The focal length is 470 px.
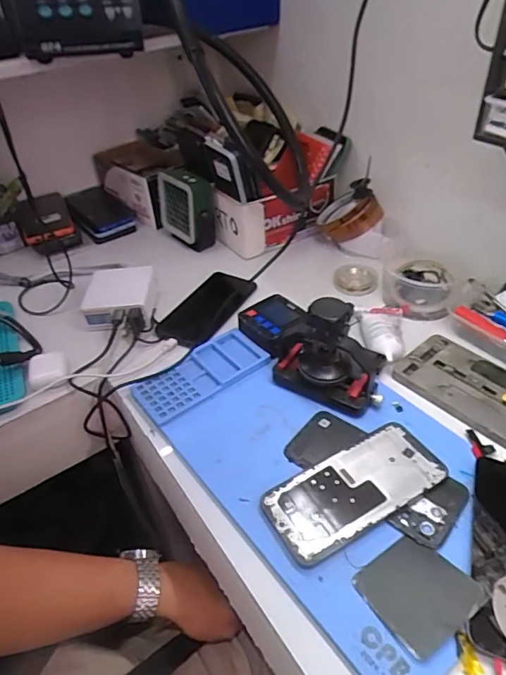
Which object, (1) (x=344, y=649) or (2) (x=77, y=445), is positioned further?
(2) (x=77, y=445)

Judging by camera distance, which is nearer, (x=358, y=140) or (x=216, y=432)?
(x=216, y=432)

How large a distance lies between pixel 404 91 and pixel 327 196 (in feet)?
0.591

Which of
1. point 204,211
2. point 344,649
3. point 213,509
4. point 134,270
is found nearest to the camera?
point 344,649

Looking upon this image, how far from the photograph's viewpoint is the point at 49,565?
43.6cm

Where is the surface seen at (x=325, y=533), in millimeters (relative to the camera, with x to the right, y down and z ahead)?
(60, 161, 387)

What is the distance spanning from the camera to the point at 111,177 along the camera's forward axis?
34.29 inches

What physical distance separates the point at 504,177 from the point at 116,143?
687mm

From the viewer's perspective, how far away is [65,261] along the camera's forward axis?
760 millimetres

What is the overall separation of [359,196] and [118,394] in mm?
451

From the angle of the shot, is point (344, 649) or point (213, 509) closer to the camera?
point (344, 649)

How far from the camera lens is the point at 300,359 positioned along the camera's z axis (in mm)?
513

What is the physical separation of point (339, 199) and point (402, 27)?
0.836 feet

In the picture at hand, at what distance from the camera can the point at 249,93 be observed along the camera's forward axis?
91.5 cm

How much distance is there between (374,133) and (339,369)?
0.414 metres

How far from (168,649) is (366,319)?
16.58 inches

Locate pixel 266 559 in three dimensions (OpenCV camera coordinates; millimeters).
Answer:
(11, 180, 385)

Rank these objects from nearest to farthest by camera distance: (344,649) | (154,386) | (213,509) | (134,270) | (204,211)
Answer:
(344,649) < (213,509) < (154,386) < (134,270) < (204,211)

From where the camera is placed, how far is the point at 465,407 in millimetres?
488

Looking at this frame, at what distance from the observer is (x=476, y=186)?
627 mm

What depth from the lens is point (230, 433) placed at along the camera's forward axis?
47.7 cm

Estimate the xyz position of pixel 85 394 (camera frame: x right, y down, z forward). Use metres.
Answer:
(-0.197, 0.067, 0.556)

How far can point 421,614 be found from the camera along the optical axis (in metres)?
0.343
